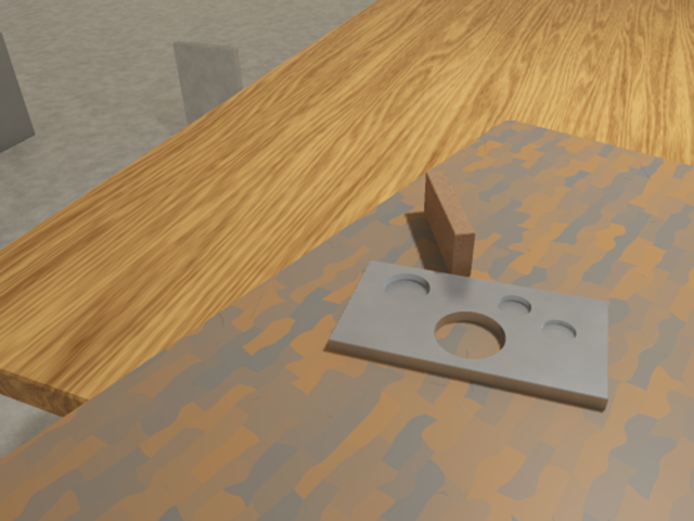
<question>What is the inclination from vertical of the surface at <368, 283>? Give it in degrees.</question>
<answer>90</answer>
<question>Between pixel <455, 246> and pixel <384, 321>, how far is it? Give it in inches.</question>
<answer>3.4</answer>
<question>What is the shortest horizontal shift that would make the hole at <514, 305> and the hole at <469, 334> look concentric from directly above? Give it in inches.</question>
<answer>1.9</answer>
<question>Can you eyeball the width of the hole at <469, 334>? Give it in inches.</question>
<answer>1.9</answer>
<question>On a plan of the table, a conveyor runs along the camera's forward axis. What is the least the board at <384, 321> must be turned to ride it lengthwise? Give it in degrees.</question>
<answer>70</answer>
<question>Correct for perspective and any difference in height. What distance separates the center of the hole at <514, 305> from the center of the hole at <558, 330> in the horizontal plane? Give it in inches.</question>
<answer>1.4</answer>
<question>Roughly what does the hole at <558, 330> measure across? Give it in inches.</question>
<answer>0.9</answer>
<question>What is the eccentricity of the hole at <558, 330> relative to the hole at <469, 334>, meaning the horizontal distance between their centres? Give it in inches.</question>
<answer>2.4</answer>
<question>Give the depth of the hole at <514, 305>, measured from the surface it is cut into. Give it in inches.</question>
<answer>0.2</answer>
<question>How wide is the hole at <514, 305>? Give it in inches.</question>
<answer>0.9</answer>
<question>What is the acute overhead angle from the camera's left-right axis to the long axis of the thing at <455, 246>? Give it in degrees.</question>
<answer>84</answer>
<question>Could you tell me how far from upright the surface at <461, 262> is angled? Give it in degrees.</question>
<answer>0</answer>
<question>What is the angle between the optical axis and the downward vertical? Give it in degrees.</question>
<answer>55</answer>
